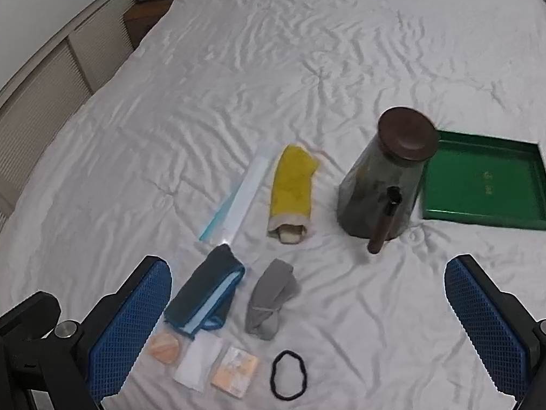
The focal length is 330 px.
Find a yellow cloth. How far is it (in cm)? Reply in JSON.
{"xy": [293, 179], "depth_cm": 54.2}
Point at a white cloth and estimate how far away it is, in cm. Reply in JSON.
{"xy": [299, 45], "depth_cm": 87.5}
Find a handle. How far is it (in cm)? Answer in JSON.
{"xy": [383, 226], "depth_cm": 40.9}
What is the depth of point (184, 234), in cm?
50.8
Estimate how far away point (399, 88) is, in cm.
74.5
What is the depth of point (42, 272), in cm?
43.8
